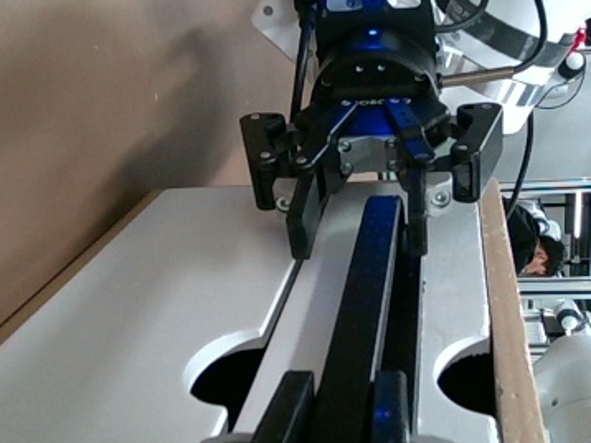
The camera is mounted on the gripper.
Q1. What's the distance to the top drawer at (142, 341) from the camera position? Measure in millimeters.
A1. I'd estimate 258 mm.

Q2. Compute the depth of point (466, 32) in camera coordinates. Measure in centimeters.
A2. About 48.3 cm from the camera.

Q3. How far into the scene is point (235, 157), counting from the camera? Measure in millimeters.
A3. Its depth is about 556 mm.

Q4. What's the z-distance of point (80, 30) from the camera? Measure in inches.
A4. Maybe 13.2 in.

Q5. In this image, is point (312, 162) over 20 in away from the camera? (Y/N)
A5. N

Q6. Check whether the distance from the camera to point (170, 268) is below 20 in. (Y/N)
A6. Y

